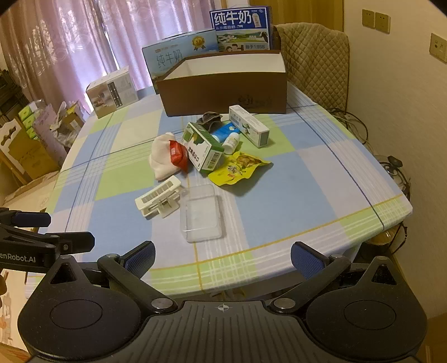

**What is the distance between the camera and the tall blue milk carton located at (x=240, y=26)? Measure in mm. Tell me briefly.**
Roughly 601 mm from the viewpoint.

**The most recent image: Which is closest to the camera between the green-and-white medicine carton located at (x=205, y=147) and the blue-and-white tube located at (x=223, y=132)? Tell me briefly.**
The green-and-white medicine carton is the nearer one.

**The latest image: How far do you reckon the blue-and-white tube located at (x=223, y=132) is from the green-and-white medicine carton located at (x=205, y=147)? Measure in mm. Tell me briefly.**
Straight line: 111 mm.

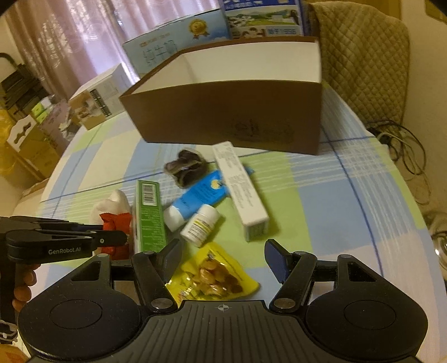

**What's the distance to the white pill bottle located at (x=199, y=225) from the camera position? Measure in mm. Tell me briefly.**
It's about 237 mm away.

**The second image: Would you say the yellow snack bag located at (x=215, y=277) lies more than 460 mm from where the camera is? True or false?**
False

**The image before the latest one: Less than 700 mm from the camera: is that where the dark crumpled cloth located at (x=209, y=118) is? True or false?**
True

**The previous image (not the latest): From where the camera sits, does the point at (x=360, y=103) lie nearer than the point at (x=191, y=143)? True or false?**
False

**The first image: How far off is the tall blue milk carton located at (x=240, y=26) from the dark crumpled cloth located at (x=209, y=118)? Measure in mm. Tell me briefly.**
roughly 486 mm

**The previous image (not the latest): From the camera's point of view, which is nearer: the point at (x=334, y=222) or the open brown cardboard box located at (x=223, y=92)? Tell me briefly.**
It's the point at (x=334, y=222).

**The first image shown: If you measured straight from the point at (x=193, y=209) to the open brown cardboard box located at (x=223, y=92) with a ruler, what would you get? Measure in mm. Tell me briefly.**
About 322 mm.

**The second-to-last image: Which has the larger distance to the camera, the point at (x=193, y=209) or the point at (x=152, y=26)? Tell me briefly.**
That's the point at (x=152, y=26).

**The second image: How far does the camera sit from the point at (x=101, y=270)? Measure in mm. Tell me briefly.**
69 mm or so.

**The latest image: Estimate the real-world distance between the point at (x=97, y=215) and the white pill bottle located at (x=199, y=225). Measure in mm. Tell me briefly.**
Around 151 mm.

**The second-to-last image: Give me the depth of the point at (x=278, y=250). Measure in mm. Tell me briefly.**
Roughly 281 mm.

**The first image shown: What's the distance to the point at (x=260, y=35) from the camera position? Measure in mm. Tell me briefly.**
Its depth is about 608 mm.

